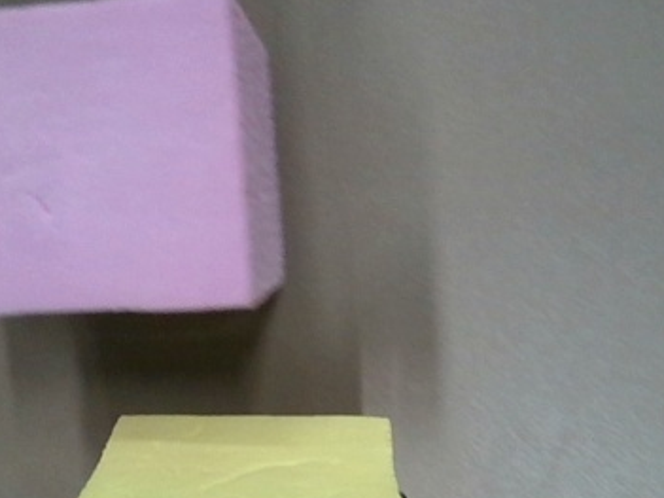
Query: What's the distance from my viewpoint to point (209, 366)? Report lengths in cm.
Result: 19.4 centimeters from the camera.
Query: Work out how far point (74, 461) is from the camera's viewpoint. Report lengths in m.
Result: 0.197 meters from the camera.
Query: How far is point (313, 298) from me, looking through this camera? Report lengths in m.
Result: It's about 0.192 meters away.
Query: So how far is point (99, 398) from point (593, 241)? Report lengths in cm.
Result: Estimated: 13.6 centimeters.
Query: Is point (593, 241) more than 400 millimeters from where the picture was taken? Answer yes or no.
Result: no
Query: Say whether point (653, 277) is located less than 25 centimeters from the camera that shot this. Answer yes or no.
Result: yes
